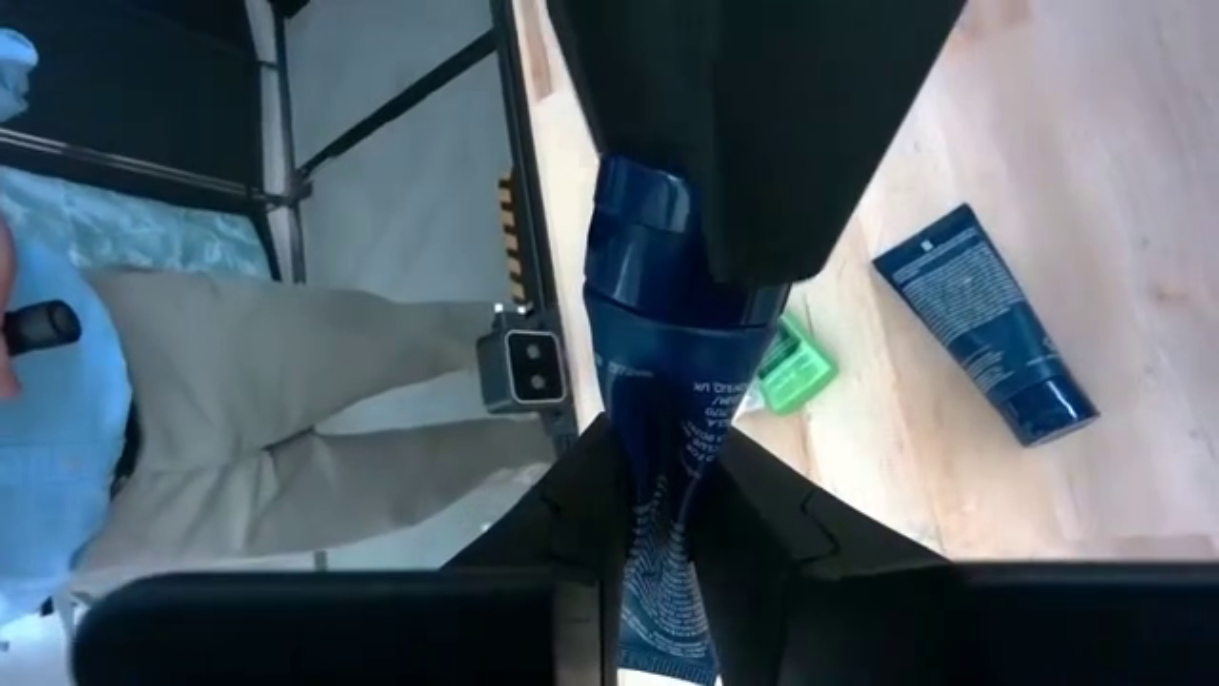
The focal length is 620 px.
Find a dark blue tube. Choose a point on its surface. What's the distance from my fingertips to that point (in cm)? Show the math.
Where the fingertips would meet: at (668, 447), depth ≈ 10.9 cm
Dark blue tube: at (945, 269), depth ≈ 26.7 cm
Ahead = object depth - fingertip depth = 26.7 - 10.9 = 15.8 cm
Right of the fingertips ≈ 13.6 cm
Down from the fingertips ≈ -5.0 cm
Total distance = √(ahead² + right² + down²) = √(15.8² + 13.6² + (-5.0)²) = 21.4 cm
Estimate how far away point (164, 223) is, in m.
1.915
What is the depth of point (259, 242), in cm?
215.4
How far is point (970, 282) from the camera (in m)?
0.259
